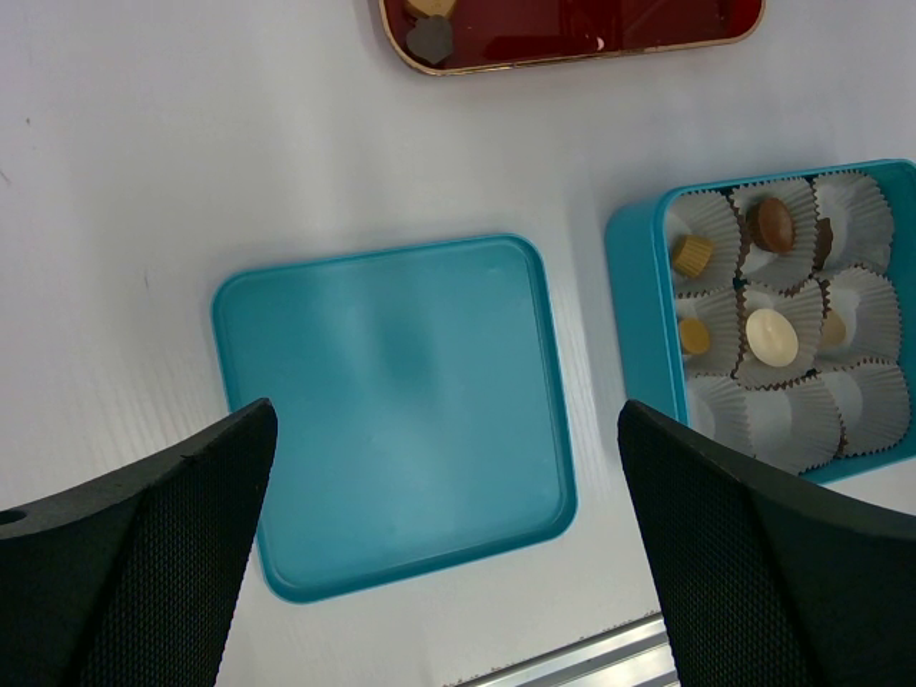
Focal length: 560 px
please estimate depth for the blue box near (634, 236)
In millimetres, please. Digits only. Answer: 315
Tell me the along-axis distance from the gripper's tips to the red tray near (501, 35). In millimetres, please. Digits only. Answer: 260
So if I just push forward from here, do I pass within 10 millimeters of the red tray? Answer: No.
